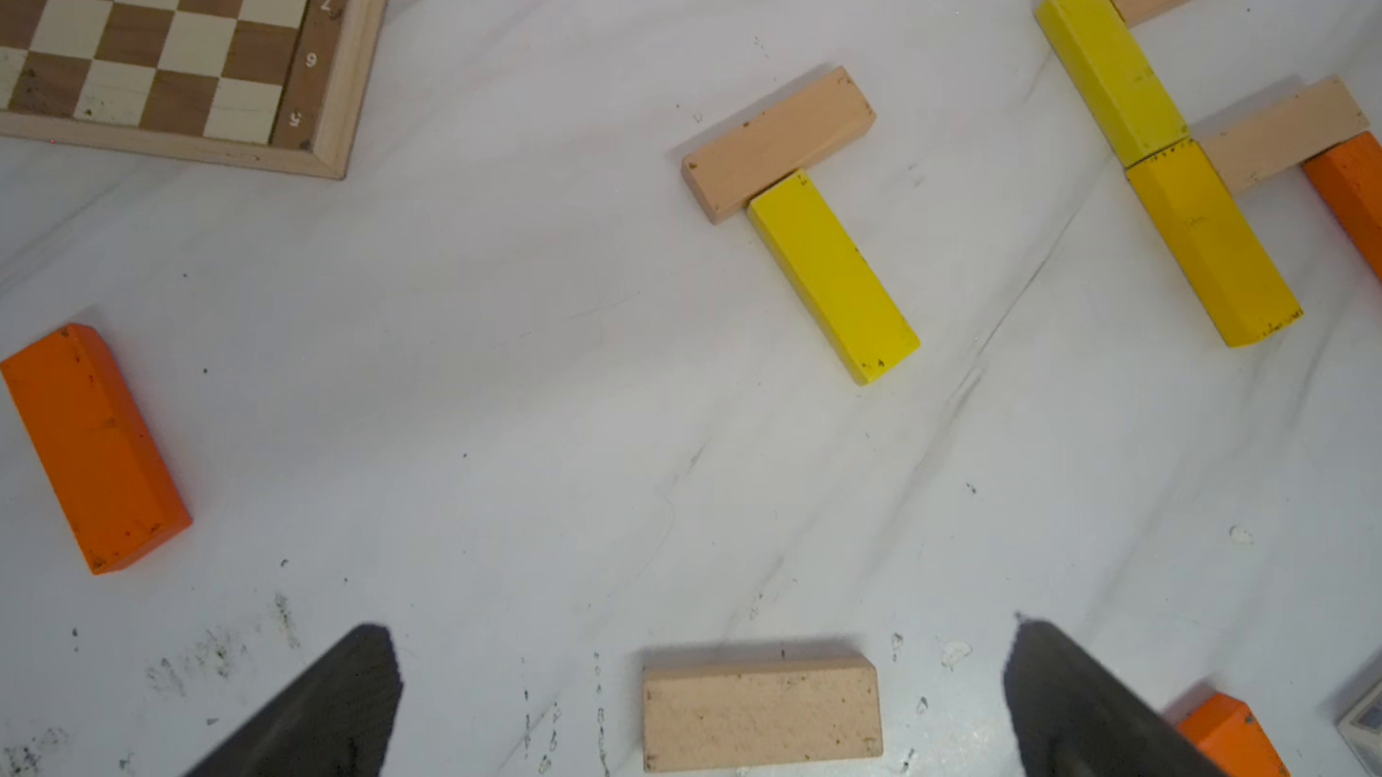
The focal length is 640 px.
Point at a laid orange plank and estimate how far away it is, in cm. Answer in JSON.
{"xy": [114, 487], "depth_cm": 24.0}
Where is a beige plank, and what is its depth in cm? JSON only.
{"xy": [730, 716], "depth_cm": 23.7}
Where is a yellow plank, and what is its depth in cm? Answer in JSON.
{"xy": [800, 229], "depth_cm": 28.1}
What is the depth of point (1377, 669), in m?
0.27
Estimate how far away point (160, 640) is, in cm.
24.2
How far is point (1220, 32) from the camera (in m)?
0.34
